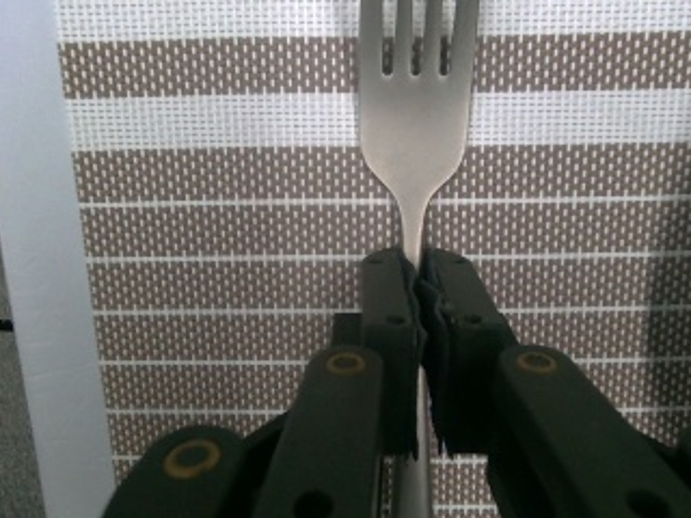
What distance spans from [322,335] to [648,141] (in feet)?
0.280

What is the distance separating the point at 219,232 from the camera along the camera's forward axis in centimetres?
10.9

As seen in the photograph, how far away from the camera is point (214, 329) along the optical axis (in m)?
0.114

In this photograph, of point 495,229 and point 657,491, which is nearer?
point 657,491

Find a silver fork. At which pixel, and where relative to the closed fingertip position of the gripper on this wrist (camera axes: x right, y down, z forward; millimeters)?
[411, 119], offset (-1, -36, -12)

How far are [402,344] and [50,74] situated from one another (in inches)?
3.78

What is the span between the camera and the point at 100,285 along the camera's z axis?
0.114 meters

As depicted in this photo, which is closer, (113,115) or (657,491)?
(657,491)

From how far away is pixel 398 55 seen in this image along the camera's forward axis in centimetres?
9.7

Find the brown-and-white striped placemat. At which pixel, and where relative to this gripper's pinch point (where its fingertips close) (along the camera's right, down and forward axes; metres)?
[240, 216], offset (-0.039, -0.016, -0.003)

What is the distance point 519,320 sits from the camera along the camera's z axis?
4.30 inches

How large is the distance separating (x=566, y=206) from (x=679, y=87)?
0.034 meters

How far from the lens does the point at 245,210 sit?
10.8cm

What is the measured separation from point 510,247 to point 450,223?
1.5cm

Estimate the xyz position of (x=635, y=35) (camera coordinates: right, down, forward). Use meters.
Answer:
(0.061, -0.047, 0.095)

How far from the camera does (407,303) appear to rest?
0.075 m

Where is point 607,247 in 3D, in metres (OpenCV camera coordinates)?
(0.060, -0.003, 0.104)

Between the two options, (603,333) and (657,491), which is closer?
(657,491)

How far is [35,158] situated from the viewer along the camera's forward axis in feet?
0.356
